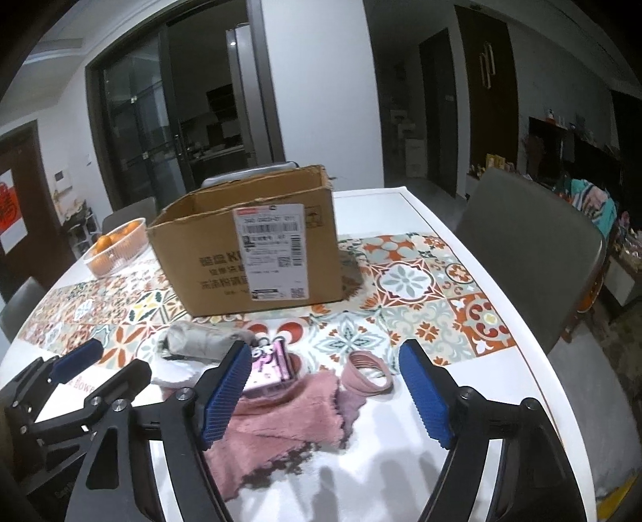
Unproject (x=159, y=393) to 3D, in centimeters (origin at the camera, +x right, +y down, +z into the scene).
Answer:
(-19.8, 14.0, 22.5)

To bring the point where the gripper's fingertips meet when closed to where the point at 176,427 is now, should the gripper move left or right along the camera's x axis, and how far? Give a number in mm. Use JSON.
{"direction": "left", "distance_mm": 46}

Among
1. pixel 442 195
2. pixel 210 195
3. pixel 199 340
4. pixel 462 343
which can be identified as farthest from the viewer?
pixel 442 195

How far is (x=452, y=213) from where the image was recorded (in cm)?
218.3

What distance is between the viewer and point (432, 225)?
46.3 centimetres

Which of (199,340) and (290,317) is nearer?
(199,340)

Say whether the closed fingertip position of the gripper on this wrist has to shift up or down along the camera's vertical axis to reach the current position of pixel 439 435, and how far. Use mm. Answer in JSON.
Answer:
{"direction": "down", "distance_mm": 17}

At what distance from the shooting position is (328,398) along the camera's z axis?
0.20 meters

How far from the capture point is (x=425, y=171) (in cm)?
315.8

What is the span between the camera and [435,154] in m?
2.83

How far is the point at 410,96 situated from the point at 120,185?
366.7cm

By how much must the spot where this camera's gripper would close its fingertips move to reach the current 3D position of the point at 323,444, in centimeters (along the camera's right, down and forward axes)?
(-0.2, 10.7, 4.8)

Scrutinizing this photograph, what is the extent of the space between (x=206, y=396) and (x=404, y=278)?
0.31 m

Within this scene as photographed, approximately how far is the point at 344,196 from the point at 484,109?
88.46 inches

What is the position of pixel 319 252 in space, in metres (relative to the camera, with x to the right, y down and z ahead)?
(-0.006, -0.027, 0.273)

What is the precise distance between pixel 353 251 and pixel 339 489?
348mm

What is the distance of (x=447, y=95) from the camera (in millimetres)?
2017

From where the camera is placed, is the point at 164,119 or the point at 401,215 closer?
the point at 401,215

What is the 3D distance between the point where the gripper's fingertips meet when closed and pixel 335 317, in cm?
17.2

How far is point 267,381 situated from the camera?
0.21 m

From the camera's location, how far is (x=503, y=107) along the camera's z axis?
1534 millimetres

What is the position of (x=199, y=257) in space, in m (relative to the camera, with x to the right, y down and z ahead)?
(-0.148, -0.022, 0.266)

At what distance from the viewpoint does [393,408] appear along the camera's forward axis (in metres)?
0.20

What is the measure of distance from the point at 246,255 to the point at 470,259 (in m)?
0.33

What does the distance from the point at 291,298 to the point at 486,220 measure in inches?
15.97

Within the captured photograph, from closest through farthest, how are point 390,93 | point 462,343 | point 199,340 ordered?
1. point 199,340
2. point 462,343
3. point 390,93
